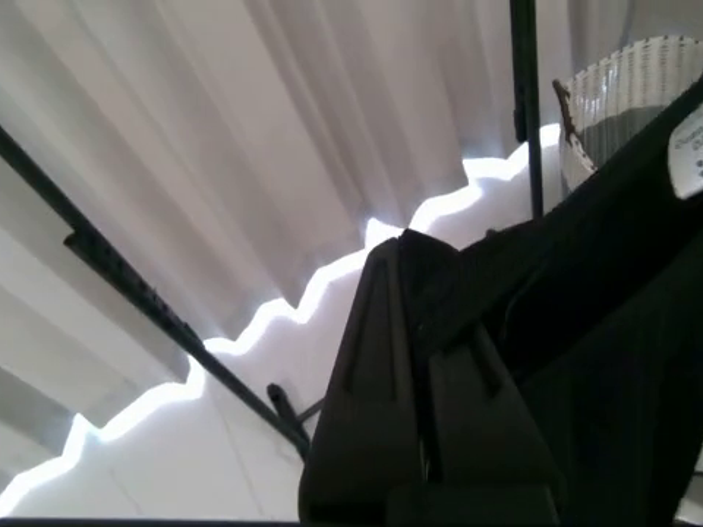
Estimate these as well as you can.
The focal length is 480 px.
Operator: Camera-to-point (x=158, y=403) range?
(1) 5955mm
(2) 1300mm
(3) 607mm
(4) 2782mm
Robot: (2) 1300mm
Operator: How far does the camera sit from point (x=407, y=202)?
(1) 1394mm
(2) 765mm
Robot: (1) 1394mm
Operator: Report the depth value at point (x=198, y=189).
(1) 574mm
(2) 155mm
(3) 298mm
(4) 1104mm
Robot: (4) 1104mm
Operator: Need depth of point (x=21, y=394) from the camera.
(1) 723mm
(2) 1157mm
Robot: (2) 1157mm
